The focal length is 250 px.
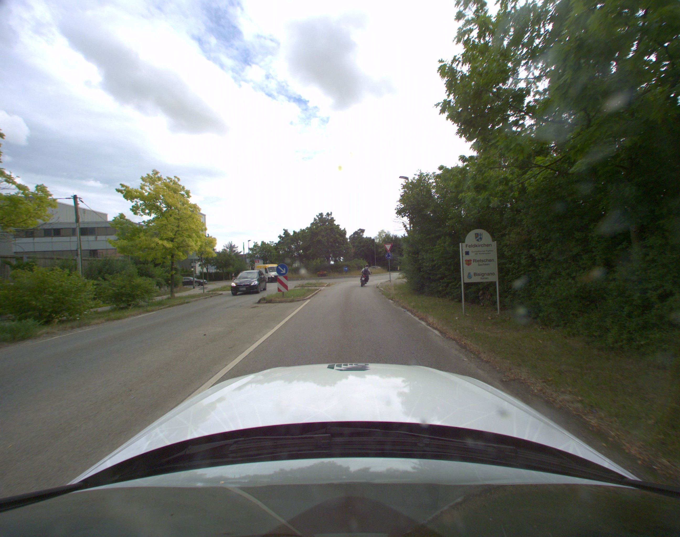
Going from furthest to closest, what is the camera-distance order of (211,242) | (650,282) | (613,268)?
(211,242) → (613,268) → (650,282)

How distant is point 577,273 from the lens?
510 cm

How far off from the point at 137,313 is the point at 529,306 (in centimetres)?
1377

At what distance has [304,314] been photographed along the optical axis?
28.0ft

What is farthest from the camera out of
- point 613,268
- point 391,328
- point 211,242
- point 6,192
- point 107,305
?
point 211,242

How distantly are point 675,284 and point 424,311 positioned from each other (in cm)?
513

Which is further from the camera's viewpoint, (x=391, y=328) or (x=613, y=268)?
(x=391, y=328)

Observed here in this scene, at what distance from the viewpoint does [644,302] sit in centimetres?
399

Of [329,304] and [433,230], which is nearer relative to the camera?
[329,304]

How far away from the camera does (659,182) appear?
136 inches

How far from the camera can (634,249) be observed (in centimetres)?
421

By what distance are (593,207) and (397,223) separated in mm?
11953

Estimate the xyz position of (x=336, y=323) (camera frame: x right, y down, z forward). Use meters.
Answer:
(-0.22, 1.53, 6.98)

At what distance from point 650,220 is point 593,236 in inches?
36.4

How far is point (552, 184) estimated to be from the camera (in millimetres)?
5164

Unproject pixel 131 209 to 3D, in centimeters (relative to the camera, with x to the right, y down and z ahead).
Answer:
(-1161, -311, 1387)

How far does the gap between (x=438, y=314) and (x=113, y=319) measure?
11.2 m

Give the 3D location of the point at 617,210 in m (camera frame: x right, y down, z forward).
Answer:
(4.32, -0.89, 4.03)

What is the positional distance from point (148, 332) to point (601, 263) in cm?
1048

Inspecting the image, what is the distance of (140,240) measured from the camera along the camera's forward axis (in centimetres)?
1466

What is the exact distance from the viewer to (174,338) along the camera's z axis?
5934mm

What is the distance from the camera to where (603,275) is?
4.57 m
